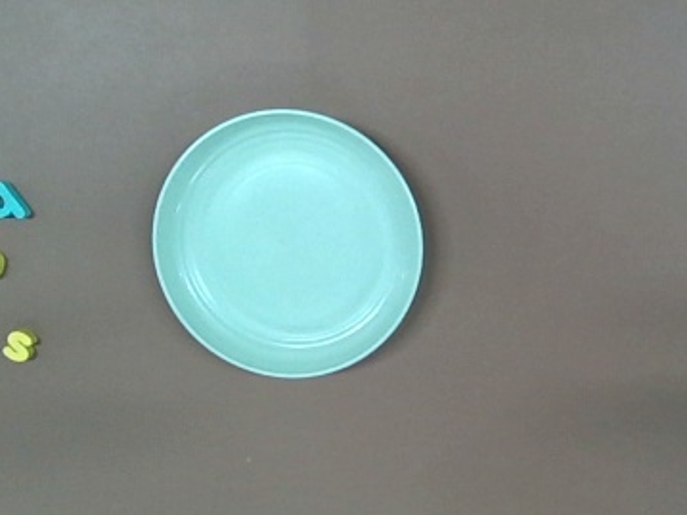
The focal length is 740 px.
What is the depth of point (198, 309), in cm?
56.4
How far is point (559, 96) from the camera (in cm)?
54.5
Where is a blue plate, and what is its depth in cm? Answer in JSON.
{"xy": [289, 232], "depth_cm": 56.1}
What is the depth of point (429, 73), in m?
0.542
